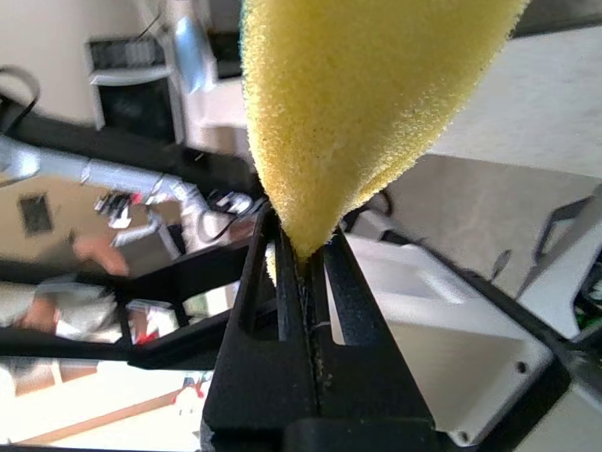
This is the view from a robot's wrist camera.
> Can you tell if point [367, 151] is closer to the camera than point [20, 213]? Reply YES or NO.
YES
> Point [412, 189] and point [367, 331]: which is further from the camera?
Point [412, 189]
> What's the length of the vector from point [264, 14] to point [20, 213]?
155.5 inches
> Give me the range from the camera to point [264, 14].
3.2 inches
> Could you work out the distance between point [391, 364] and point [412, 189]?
75.6 inches
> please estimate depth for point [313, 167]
3.7 inches
